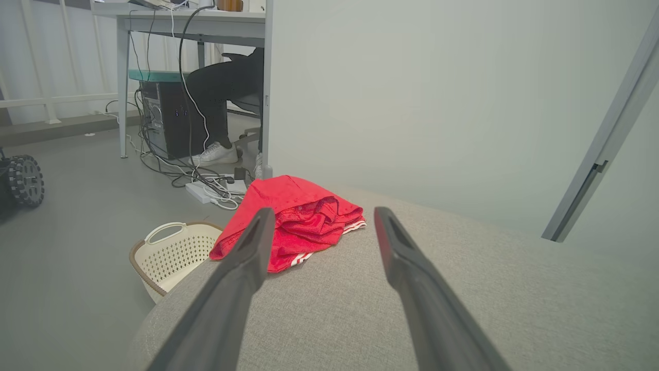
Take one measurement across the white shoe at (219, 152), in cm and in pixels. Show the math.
Physical size ≈ 27.4 cm
Edges: (193, 155), (236, 151)
Size in pixels = √((236 − 193)² + (155 − 151)²) = 43 px
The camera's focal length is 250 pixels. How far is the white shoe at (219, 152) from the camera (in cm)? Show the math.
Depth = focal length × physical size / size in pixels = 250 × 27.4 / 43 = 159.3 cm
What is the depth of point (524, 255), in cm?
40.6
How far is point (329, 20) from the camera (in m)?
0.741
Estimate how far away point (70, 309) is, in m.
0.641
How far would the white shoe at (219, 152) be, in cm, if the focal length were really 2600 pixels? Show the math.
Depth = focal length × physical size / size in pixels = 2600 × 27.4 / 43 = 1656.7 cm
